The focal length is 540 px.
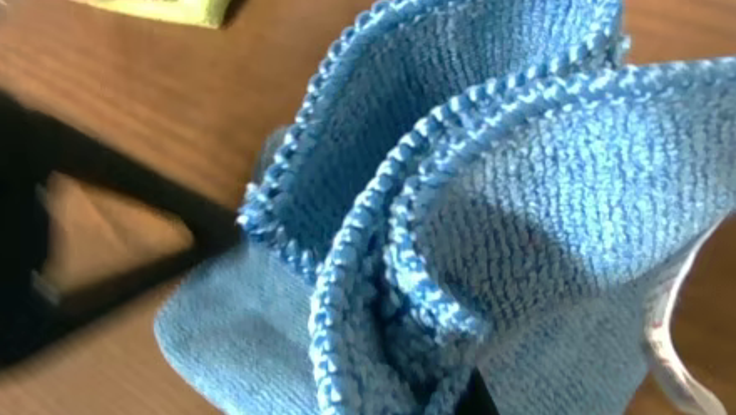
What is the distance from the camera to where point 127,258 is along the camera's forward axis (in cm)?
27.6

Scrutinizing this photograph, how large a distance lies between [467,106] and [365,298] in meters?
0.03

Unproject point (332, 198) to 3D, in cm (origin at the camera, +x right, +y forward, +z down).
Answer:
(-0.7, 11.0, -0.2)

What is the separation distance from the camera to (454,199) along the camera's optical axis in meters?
0.08

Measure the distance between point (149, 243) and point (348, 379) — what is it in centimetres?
23.1

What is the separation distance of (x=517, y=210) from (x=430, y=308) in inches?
0.91

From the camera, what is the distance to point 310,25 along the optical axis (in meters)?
0.30

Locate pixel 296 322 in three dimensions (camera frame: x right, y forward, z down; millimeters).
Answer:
(-27, 220, 45)

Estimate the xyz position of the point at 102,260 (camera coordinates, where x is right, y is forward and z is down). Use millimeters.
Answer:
(-130, 281, 26)

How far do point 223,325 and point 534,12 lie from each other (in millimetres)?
180

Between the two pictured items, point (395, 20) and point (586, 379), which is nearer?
point (395, 20)

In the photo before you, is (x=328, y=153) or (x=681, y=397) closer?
(x=328, y=153)

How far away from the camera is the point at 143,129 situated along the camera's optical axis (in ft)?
1.00

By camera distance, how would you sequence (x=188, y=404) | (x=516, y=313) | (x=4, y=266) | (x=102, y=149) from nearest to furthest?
(x=516, y=313), (x=4, y=266), (x=102, y=149), (x=188, y=404)

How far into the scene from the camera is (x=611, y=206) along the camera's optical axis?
0.09 metres

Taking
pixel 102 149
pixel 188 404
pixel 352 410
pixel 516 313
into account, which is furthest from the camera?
pixel 188 404

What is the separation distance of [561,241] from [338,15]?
238 millimetres

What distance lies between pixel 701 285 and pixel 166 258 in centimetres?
18.5

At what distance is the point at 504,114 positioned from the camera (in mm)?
80

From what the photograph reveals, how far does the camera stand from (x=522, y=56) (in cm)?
9.7

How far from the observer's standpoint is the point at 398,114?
0.11 metres

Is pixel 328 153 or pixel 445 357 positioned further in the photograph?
pixel 328 153

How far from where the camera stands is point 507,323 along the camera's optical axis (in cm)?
9.5
